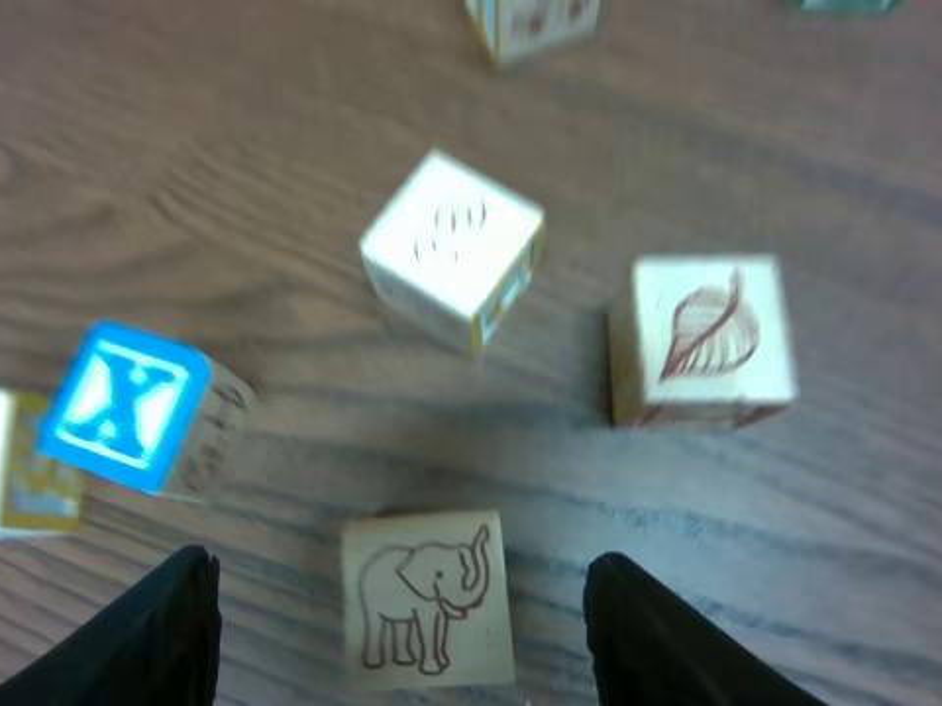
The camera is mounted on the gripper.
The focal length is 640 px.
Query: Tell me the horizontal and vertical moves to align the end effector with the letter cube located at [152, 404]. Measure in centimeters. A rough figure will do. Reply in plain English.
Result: For a straight-on approach to the letter cube located at [152, 404], shift the end effector 6 centimeters left and 1 centimeter up.
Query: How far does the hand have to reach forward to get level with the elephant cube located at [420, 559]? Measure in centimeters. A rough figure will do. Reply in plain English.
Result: To be level with the elephant cube located at [420, 559], the gripper must still advance 2 centimeters.
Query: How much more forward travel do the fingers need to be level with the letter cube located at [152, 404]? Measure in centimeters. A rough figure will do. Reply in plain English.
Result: Looking down the gripper's axis, the fingertips are behind the letter cube located at [152, 404] by 4 centimeters.
